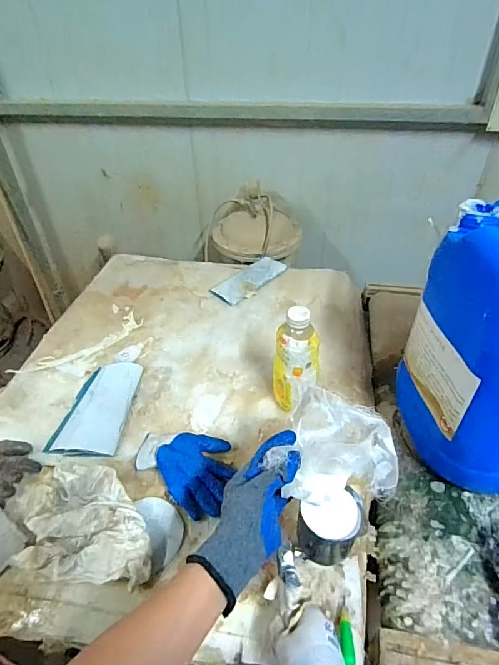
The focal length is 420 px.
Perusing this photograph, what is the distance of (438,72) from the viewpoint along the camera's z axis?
1261mm

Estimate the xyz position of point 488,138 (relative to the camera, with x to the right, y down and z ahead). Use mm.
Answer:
(742, -604, 1305)

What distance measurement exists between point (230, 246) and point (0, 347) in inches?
59.88

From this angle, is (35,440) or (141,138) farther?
(141,138)

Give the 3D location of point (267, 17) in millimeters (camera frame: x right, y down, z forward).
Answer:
(58, -992, 1319)

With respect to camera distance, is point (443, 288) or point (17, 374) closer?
point (443, 288)

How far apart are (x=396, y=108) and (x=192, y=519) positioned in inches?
53.57

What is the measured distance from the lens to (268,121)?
4.941 ft

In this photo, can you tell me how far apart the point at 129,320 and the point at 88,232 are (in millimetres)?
1106

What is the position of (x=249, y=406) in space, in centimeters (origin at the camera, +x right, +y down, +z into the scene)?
(0.1, 15.1, 85.7)

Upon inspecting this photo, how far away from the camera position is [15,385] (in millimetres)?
928

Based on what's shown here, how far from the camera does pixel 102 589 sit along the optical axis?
59.7 cm

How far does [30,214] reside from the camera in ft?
6.143

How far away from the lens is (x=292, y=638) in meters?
0.482

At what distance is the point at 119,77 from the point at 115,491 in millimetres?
1381

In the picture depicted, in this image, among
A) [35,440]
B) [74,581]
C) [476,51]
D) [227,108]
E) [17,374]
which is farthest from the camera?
[227,108]

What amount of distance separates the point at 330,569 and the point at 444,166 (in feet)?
4.216

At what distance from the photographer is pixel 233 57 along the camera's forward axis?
54.93 inches

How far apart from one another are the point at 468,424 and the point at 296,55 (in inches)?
51.10

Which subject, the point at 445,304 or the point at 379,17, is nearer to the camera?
the point at 445,304

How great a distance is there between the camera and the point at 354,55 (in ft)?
4.365

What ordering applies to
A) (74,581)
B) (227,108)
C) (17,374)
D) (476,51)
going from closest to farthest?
1. (74,581)
2. (17,374)
3. (476,51)
4. (227,108)

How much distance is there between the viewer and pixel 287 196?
163.4 cm
